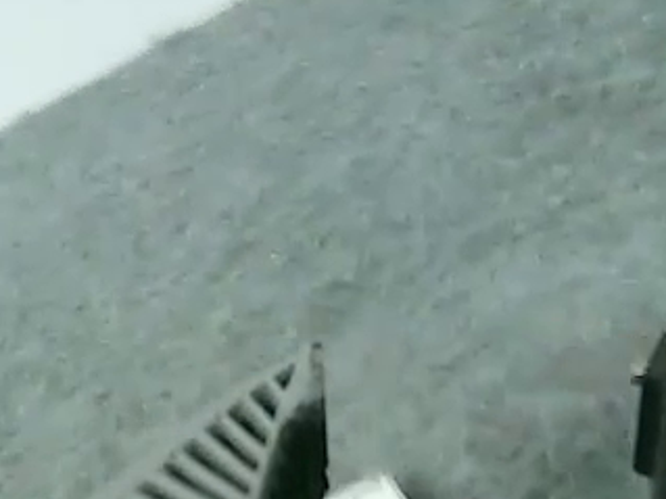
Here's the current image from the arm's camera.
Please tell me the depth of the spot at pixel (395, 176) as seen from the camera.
0.362 meters
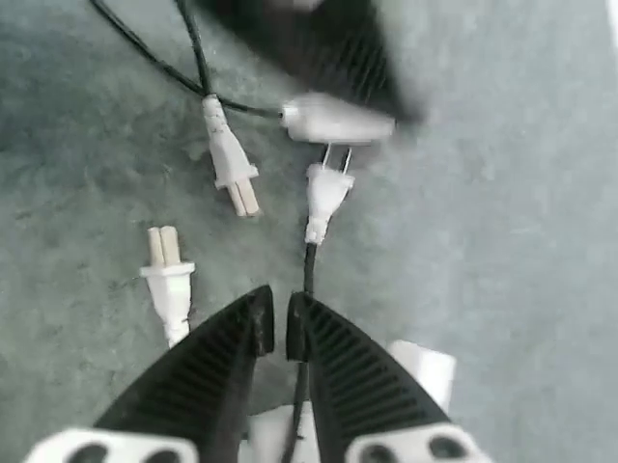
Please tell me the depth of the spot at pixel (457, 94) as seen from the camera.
0.287 meters
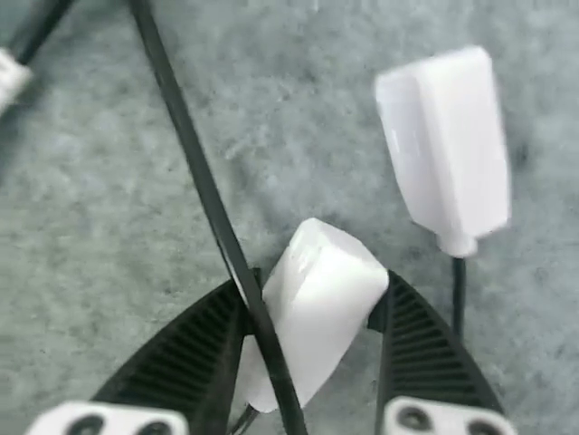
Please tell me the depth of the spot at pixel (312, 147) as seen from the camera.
0.126 meters
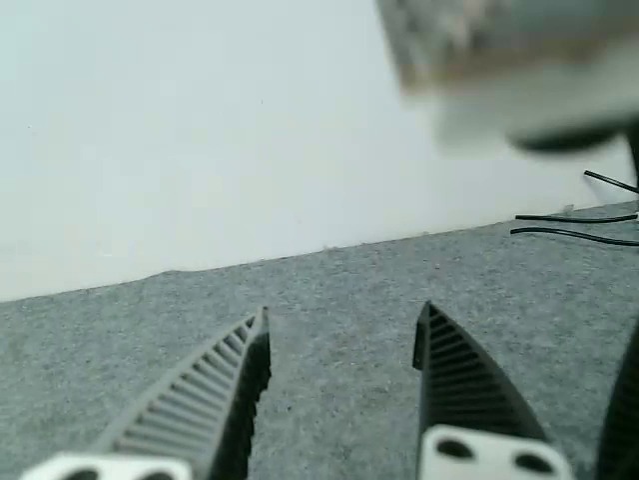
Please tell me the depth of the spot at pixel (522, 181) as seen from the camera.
0.536 meters
